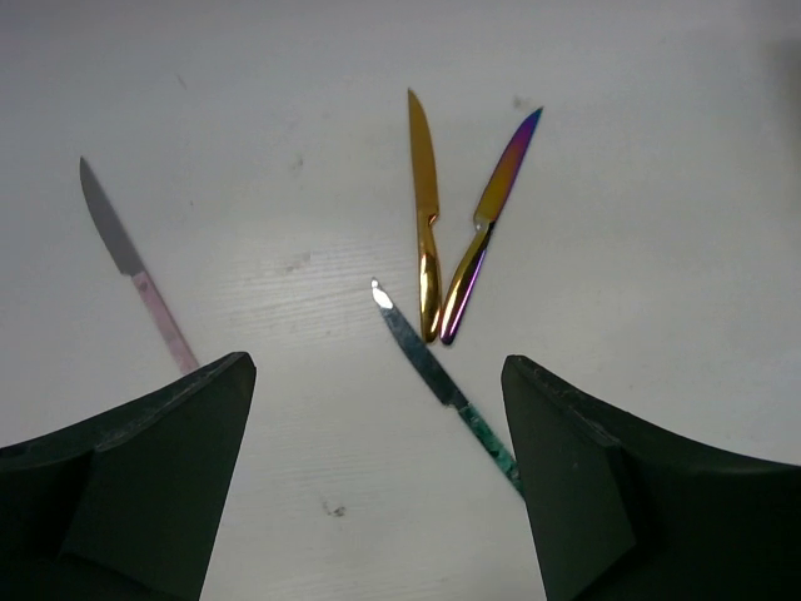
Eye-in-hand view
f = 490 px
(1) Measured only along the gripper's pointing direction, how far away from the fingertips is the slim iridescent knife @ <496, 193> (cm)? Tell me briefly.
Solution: 24.0 cm ahead.
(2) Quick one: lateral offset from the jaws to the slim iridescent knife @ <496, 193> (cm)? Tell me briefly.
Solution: From here, 8.5 cm to the right.
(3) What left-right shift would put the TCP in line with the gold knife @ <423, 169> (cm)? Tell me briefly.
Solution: From here, 2.7 cm to the right.
